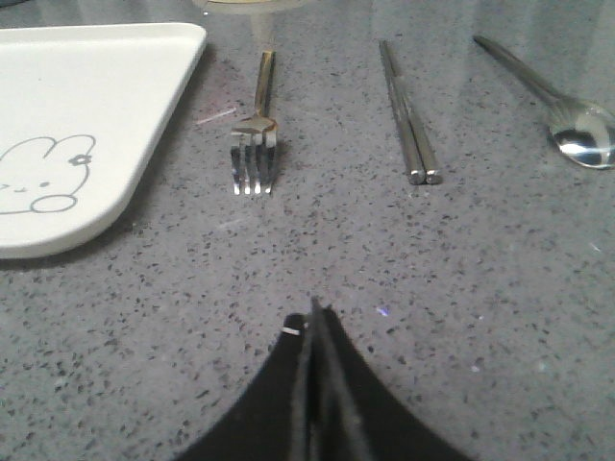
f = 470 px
Would the gripper have to move left or right to meet the spoon seen at <567, 110>? Reply in plain English. -> It's right for the spoon seen at <567, 110>.
Before grasping the fork seen at <255, 134>, what lateral and vertical alignment move is needed? Reply in plain English. -> 28 mm left and 29 mm up, roughly.
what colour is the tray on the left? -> white
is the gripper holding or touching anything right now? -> no, nothing
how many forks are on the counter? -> There is one fork.
In the gripper frame, how far must I translate up or down so I'm aligned with the spoon seen at <567, 110>? Reply in plain English. -> Roughly 36 mm up.
